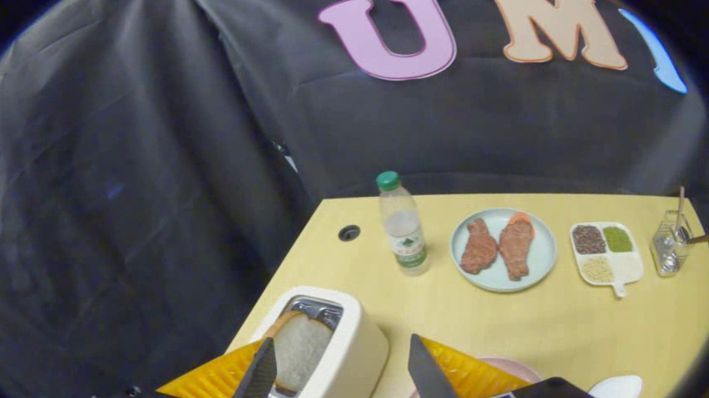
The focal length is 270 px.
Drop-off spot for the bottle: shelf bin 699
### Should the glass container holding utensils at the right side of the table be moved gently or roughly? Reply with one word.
Gently

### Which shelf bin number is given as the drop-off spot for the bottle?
The bottle's drop-off spot is shelf bin 699.

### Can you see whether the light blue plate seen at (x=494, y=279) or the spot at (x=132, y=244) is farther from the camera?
the spot at (x=132, y=244)

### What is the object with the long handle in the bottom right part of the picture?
It looks like a white spoon.

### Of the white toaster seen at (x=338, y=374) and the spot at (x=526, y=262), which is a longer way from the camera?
the spot at (x=526, y=262)

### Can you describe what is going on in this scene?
A pale yellow table holds food and kitchen items, seen from between two orange gripper fingers. Dark fabric hangs behind it, with large colourful letters at the top.

